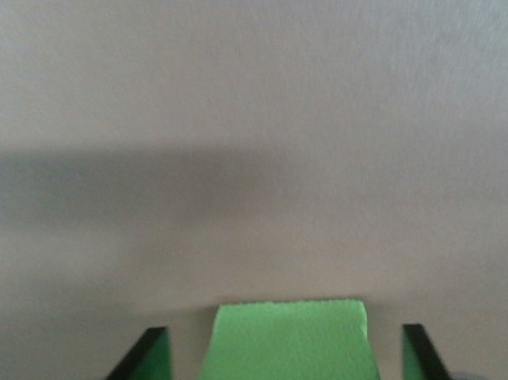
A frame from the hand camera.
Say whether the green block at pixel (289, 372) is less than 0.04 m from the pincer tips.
yes
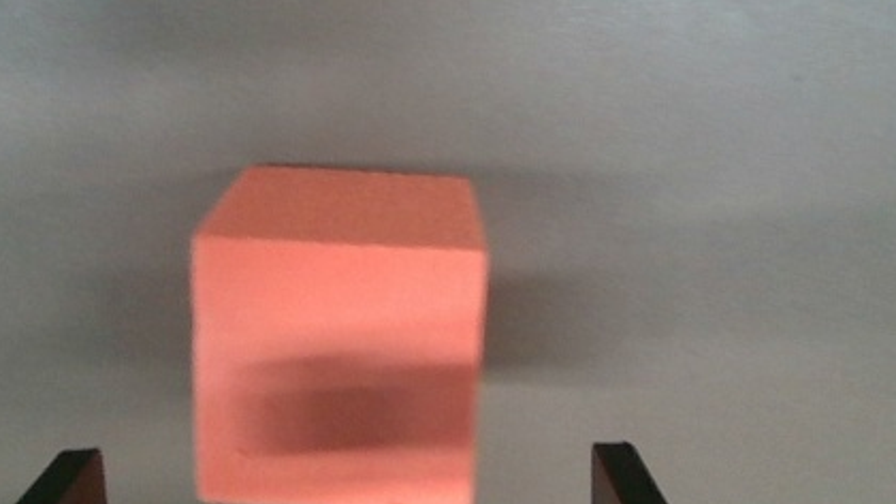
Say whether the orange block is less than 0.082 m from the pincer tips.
yes
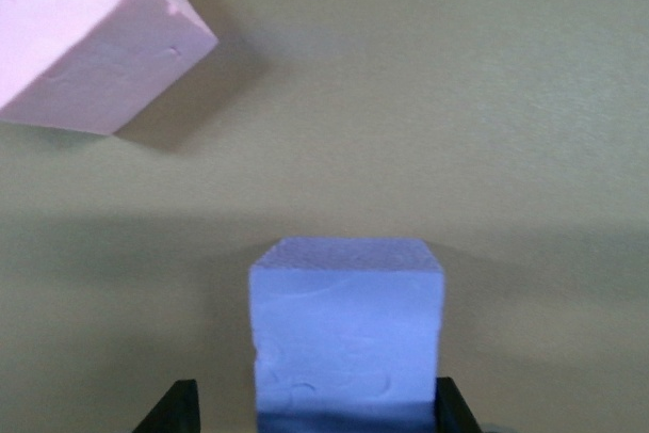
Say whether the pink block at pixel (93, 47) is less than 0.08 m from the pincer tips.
no
